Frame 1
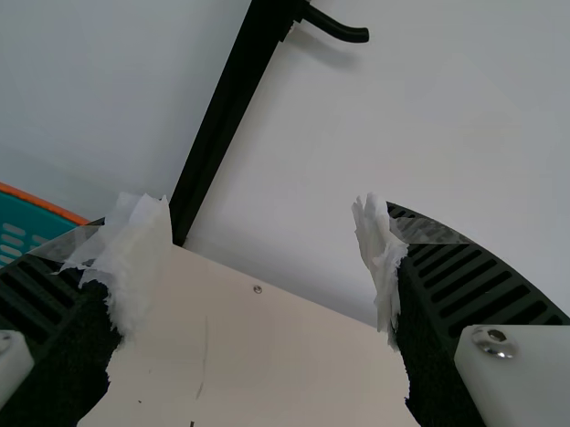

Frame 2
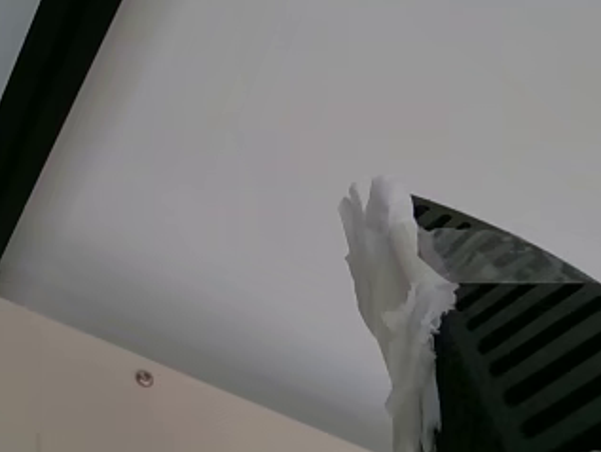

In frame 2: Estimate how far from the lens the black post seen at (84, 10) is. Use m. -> 0.400 metres
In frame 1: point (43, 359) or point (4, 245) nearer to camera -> point (43, 359)
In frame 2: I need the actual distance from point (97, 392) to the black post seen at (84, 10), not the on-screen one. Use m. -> 0.262 metres
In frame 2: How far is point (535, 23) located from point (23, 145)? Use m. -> 0.331 metres
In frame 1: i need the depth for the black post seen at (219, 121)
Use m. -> 0.422 metres
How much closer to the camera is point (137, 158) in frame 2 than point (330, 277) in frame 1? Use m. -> 0.110 metres
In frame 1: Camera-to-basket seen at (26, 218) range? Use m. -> 0.430 metres
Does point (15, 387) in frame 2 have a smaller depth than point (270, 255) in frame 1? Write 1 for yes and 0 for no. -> 1
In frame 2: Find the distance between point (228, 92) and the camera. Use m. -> 0.491 metres
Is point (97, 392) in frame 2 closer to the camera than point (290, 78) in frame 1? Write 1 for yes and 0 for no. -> 0
